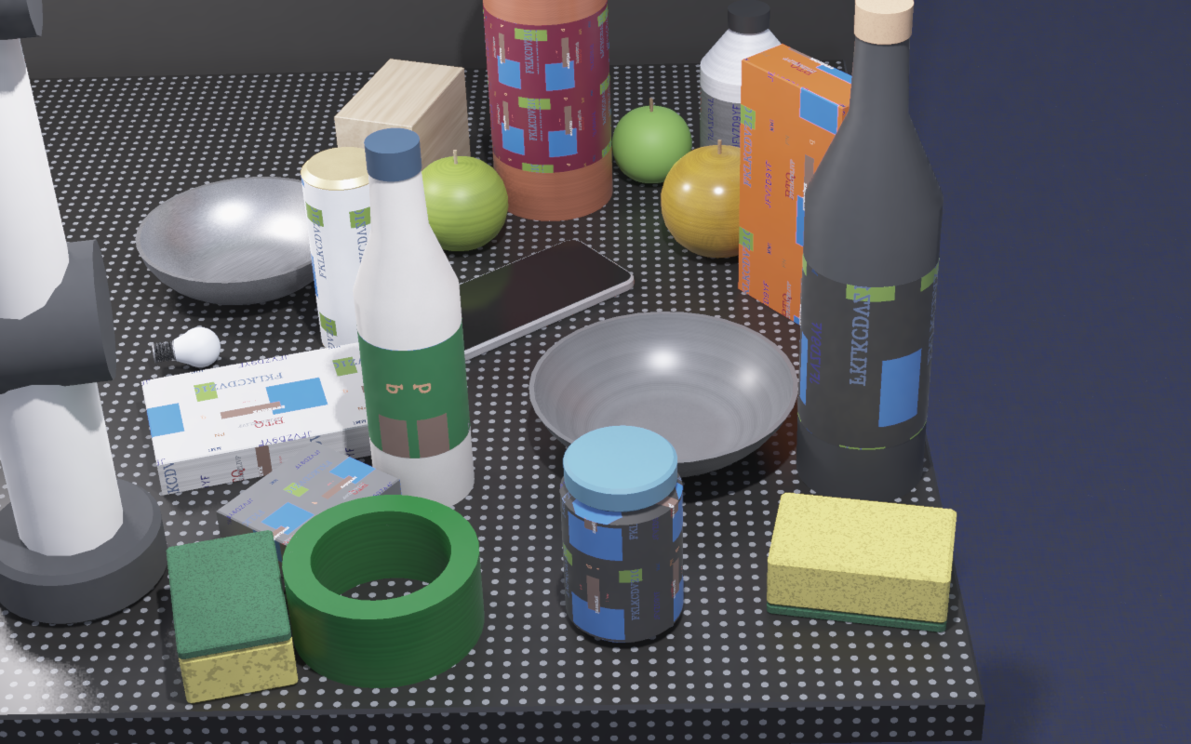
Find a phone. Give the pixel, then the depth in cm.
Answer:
(536, 294), 137.5 cm

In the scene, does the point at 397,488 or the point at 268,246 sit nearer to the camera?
the point at 397,488

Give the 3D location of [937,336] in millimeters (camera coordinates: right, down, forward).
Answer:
(435, -46, 2565)

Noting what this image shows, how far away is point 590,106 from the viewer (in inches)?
56.51

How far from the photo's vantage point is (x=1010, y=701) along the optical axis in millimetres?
2010

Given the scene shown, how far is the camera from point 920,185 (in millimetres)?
1085

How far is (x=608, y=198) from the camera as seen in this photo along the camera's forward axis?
149.6cm

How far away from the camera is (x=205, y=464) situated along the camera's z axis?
1.208 m

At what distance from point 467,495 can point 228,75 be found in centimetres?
63.2

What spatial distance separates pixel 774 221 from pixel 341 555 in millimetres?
389

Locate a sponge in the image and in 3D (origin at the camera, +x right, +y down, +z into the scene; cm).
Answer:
(861,562), at (14.3, 10.2, 108.2)

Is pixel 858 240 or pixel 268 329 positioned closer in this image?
pixel 858 240

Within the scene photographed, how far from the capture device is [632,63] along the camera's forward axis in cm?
170.7

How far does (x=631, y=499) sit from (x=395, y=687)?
16.4cm

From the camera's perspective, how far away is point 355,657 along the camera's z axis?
1.056 metres

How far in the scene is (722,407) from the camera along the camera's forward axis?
1.264 m

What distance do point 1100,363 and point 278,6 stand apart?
1.248 m

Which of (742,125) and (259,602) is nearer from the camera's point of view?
(259,602)

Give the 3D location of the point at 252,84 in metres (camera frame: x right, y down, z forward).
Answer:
(-0.286, -0.240, 1.680)
